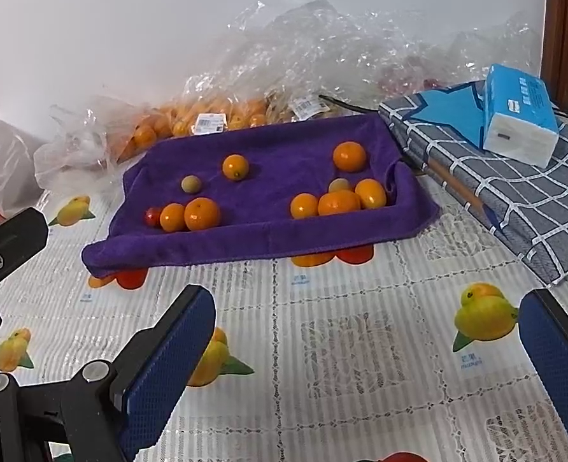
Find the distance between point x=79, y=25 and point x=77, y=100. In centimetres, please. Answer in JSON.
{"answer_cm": 15.4}
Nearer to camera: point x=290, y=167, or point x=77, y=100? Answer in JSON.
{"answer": "point x=290, y=167"}
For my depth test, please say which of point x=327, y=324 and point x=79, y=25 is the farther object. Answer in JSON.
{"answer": "point x=79, y=25"}
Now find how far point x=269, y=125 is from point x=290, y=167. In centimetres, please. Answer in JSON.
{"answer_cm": 8.0}
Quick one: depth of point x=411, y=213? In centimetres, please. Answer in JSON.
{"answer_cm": 37.0}
